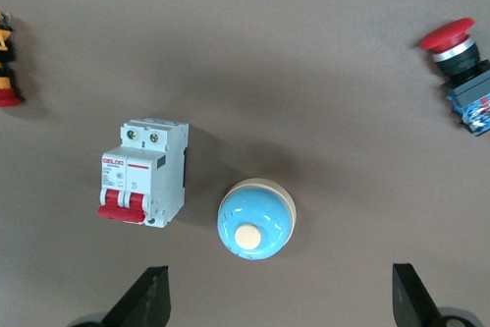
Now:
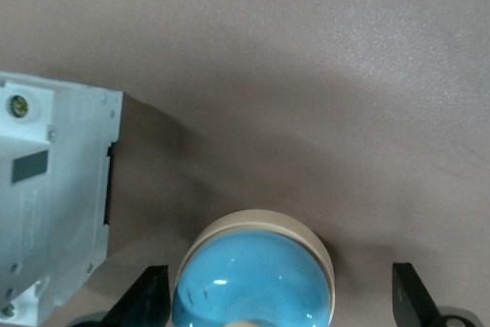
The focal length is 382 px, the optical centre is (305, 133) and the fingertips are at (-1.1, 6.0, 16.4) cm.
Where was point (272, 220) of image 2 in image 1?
[264, 183]
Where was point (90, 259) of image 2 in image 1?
[178, 203]
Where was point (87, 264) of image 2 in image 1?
[177, 205]
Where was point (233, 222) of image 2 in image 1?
[246, 183]
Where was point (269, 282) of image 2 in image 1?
[261, 211]
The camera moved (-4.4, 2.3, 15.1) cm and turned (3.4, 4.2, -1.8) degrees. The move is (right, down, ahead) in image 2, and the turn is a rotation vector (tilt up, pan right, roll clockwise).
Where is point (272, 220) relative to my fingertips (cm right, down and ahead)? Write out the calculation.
Match in image 1: (264, 183)
Lens distortion: small
Corrected for the turn = (264, 183) rotated by (-3.4, -4.2, 1.8) degrees = (233, 205)
Shift in x = 233 - 272 = -39 px
Pixels from centre = 233 - 305 = -72 px
Depth = (focal length * move right - pixels from centre * move ahead) / shift = (382 * (-4.4) - (-72) * 15.1) / (-39) = (-1680.8 - (-1087.2)) / (-39) = -593.6 / (-39) = 15.2 cm
Right of the camera = (x - centre x) * depth / focal length = (272 - 305) * 15.2 / 382 = -1.3 cm
Down from the camera = (y - centre y) * depth / focal length = (220 - 133) * 15.2 / 382 = 3.5 cm
From the fingertips = (right, down, depth) - fingertips = (-1.3, 3.5, 15.2) - (-1.1, 6.0, 16.4) = (-0.2, -2.5, -1.2) cm
If I closed now, would that point be between the fingertips? no
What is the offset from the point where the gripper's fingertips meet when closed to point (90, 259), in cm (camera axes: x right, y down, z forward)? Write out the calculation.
Match in image 1: (178, 203)
Lens distortion: small
Corrected for the turn = (178, 203) rotated by (-3.4, -4.2, 1.8) degrees = (142, 224)
Shift in x = 142 - 90 = 52 px
Pixels from centre = 142 - 305 = -163 px
Depth = (focal length * move right - pixels from centre * move ahead) / shift = (382 * (-4.4) - (-163) * 15.1) / 52 = (-1680.8 - (-2461.3)) / 52 = 780.5 / 52 = 15.0 cm
Right of the camera: about -8.6 cm
Down from the camera: about 5.0 cm
From the fingertips = (right, down, depth) - fingertips = (-8.6, 5.0, 15.0) - (-1.1, 6.0, 16.4) = (-7.5, -1.0, -1.4) cm
If I closed now, would that point be between the fingertips? no
